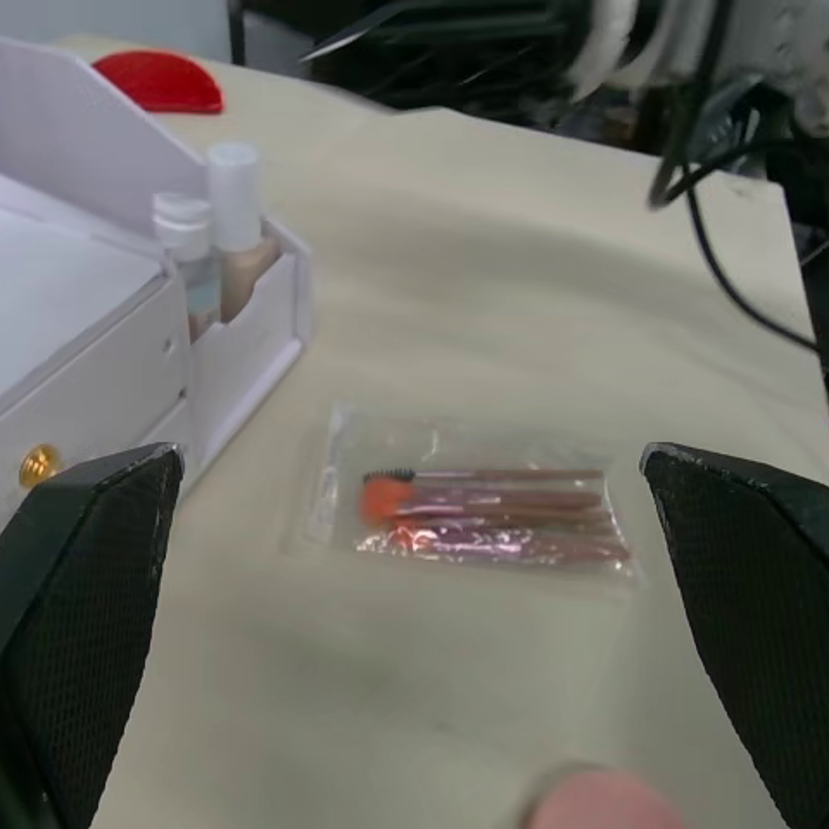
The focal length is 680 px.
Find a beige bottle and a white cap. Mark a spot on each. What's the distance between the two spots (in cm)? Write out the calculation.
Beige bottle: pixel (251, 251), depth: about 32.8 cm
White cap: pixel (232, 163), depth: about 30.4 cm
Offset across the image: about 3.4 cm
Depth offset = 32.8 - 30.4 = 2.4 cm
Straight-line distance = sqrt(offset across the image^2 + depth offset^2) = sqrt(3.4^2 + 2.4^2) = 4.2 cm
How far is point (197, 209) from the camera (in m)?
0.277
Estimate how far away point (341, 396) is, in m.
0.379
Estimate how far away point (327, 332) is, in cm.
42.2
